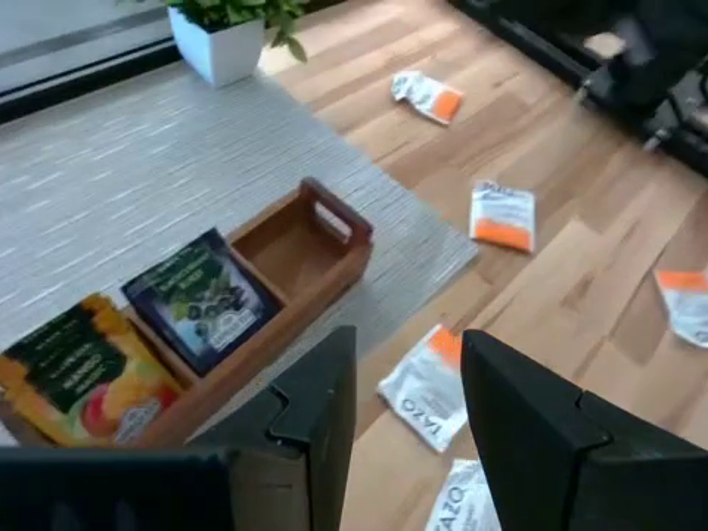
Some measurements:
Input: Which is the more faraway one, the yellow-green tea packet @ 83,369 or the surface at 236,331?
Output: surface at 236,331
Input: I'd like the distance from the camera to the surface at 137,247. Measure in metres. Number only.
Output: 0.390
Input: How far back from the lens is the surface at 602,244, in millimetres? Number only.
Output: 480
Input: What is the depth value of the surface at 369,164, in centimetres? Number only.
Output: 48.3
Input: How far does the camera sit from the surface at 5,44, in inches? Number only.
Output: 69.0
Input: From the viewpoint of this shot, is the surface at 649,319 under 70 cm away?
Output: Yep.
